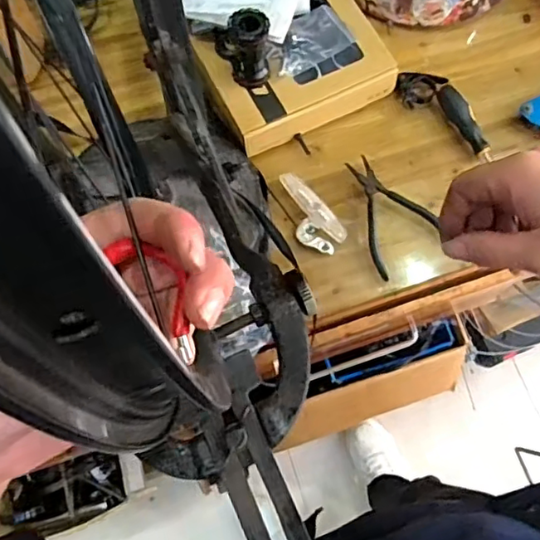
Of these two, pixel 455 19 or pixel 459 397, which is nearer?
pixel 455 19

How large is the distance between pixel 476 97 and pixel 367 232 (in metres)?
0.252

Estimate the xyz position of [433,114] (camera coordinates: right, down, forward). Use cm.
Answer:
(22.0, -20.8, 75.0)

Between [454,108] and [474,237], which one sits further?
[454,108]

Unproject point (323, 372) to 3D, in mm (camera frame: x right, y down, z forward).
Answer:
(84, 158, 904)

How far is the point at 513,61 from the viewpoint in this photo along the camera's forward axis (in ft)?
2.544

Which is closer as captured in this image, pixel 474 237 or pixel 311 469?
pixel 474 237

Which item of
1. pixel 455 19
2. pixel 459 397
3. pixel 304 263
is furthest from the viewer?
pixel 459 397

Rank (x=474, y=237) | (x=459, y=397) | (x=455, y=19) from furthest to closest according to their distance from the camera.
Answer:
(x=459, y=397) > (x=455, y=19) > (x=474, y=237)

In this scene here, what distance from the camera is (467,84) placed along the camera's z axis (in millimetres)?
758

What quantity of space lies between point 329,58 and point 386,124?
0.385 ft

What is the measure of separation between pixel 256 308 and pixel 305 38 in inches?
20.30

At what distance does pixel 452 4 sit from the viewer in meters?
0.747

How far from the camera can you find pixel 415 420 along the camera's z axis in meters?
1.313

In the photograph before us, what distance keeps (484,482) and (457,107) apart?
2.861 feet

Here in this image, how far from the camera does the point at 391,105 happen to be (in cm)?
76.7

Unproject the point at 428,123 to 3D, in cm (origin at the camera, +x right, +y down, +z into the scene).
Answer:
(21.3, -19.7, 75.1)

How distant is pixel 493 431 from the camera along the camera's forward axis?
1233 mm

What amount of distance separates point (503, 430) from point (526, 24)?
83.9 cm

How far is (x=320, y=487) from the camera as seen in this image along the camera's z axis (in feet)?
4.470

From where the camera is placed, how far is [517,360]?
4.875 ft

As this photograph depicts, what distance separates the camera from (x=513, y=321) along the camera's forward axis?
1.091 meters

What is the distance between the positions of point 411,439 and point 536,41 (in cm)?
90.1
